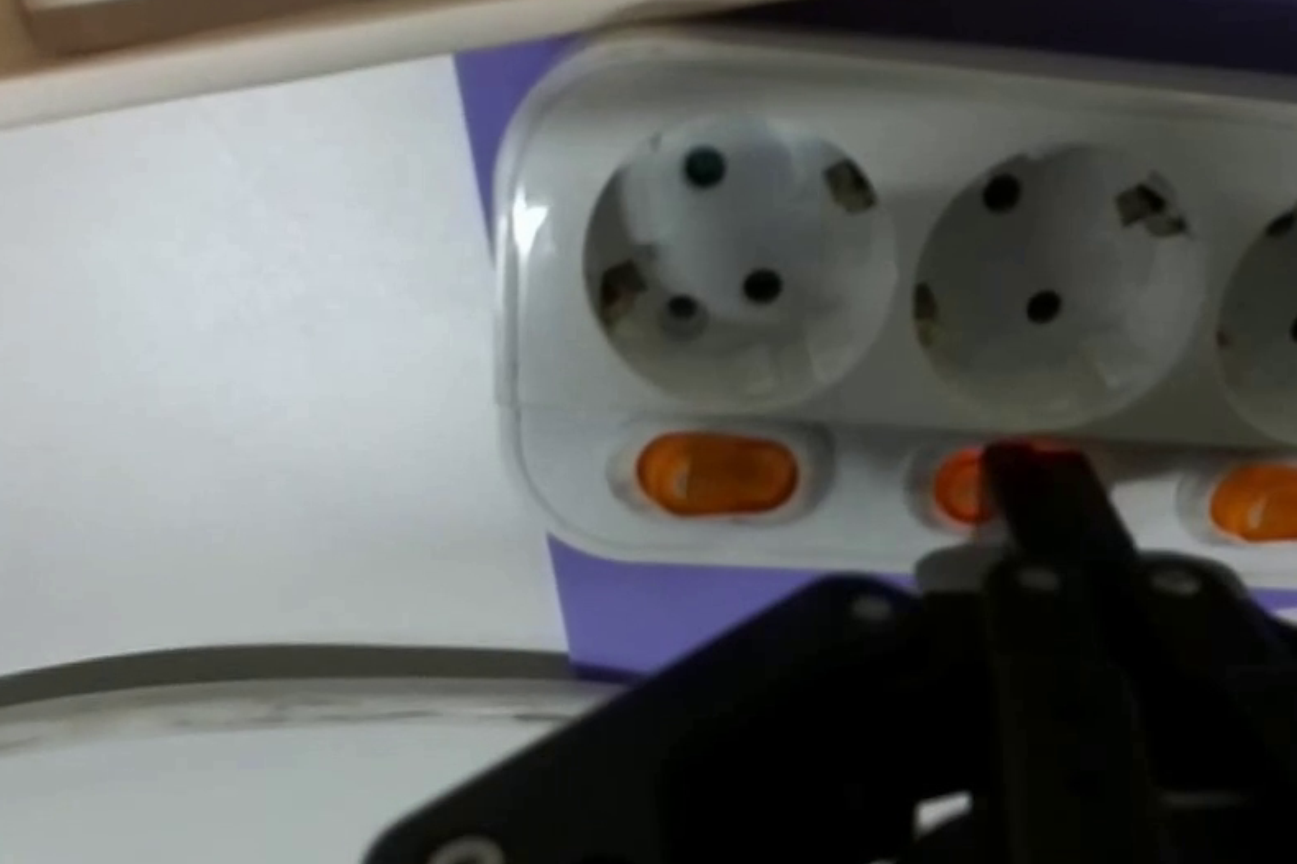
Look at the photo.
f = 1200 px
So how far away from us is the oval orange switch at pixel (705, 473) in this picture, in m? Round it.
0.16 m
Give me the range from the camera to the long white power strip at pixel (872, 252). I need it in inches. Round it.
6 in
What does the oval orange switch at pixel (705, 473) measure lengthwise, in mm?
22 mm
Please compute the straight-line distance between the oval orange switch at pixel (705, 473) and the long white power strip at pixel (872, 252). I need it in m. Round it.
0.04 m
